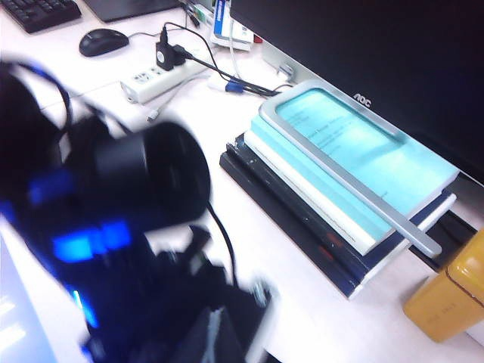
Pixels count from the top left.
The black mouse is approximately 5.1 centimetres in width.
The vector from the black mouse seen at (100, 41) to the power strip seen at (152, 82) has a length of 20.1 centimetres.
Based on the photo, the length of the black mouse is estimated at 10.1 centimetres.
